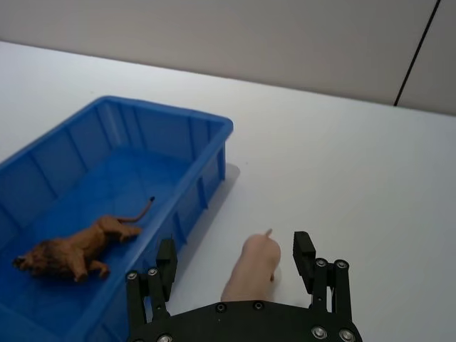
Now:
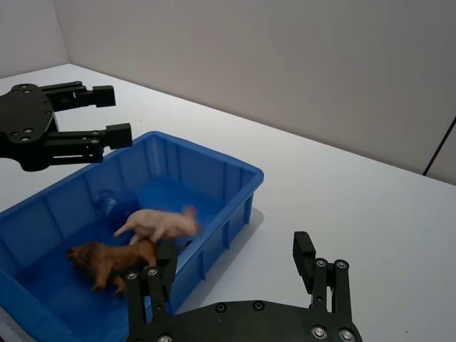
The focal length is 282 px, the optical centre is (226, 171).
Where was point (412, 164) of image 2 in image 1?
[381, 96]
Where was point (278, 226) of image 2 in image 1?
[257, 177]
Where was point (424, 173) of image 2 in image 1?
[395, 103]
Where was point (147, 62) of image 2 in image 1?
[88, 26]
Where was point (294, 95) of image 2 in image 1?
[255, 40]
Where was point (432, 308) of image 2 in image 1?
[417, 229]
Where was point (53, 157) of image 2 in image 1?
out of view
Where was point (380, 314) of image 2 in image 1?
[369, 245]
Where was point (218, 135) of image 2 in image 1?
[180, 95]
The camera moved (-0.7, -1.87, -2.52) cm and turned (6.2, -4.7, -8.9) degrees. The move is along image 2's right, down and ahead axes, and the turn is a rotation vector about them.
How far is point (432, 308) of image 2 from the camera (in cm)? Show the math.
Match in image 1: (417, 229)
Lens distortion: small
Corrected for the turn = (417, 229) rotated by (-6.2, 4.7, 8.9) degrees = (445, 300)
Disparity in x = 445 − 432 = 13 px
Pixels from centre = 445 − 226 = 219 px
Depth = (focal length × move right − pixels from centre × move ahead) ÷ disparity = (282 × (-0.7) − 219 × (-2.52)) ÷ 13 = (-197.4 − (-551.88)) ÷ 13 = 354.48 ÷ 13 = 27.3 cm
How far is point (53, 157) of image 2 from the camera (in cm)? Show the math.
Match in image 1: out of view, so can't triangulate
Depth ≈ 20.0 cm
